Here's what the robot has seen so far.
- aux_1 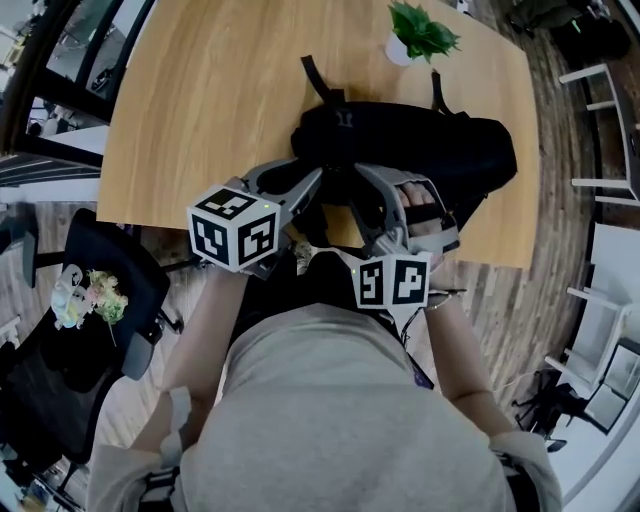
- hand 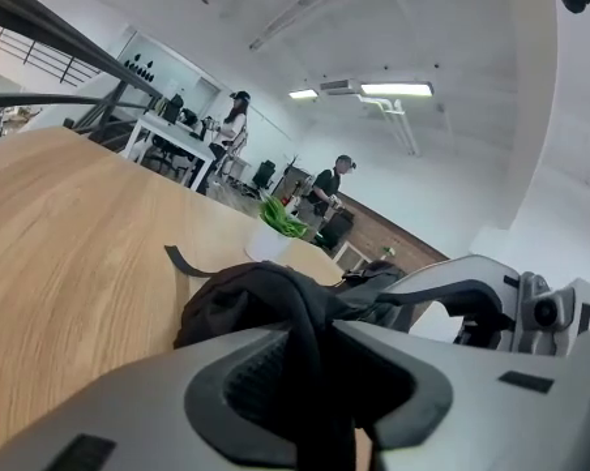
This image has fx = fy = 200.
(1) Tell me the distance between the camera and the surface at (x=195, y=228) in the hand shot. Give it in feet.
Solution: Roughly 1.4 feet.
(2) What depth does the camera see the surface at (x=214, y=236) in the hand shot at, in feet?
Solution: Roughly 1.5 feet.
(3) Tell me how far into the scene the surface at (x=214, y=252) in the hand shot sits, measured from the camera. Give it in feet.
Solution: Roughly 1.3 feet.
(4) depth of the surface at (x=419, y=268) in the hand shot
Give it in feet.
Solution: Roughly 8.8 feet.
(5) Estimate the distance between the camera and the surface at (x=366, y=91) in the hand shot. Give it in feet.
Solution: Roughly 8.1 feet.
